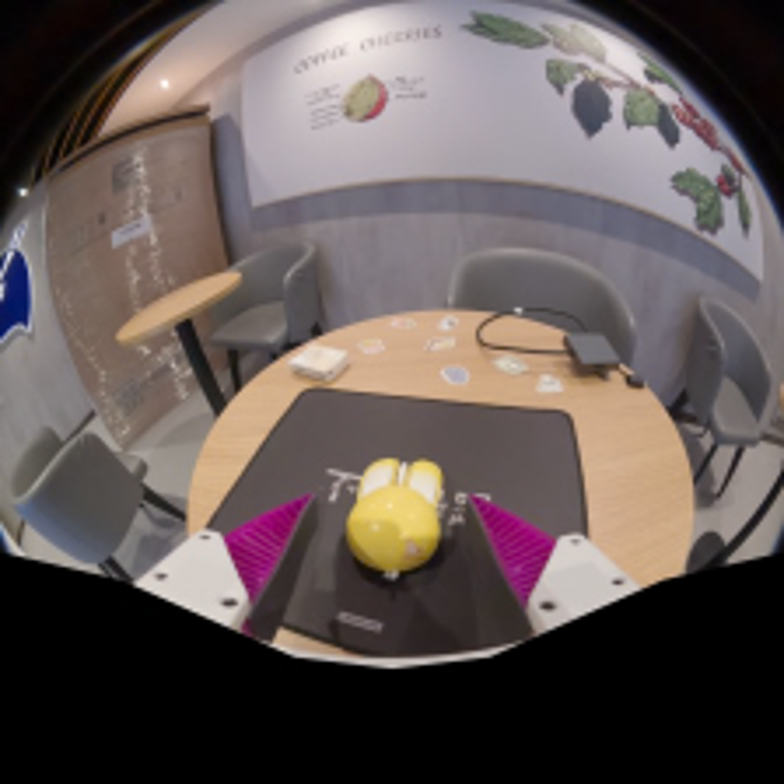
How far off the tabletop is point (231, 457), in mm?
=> 0 millimetres
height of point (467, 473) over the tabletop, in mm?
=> 0 millimetres
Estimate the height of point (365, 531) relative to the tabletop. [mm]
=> 50 millimetres
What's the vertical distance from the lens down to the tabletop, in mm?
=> 211 millimetres
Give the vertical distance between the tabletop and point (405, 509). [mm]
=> 56 millimetres
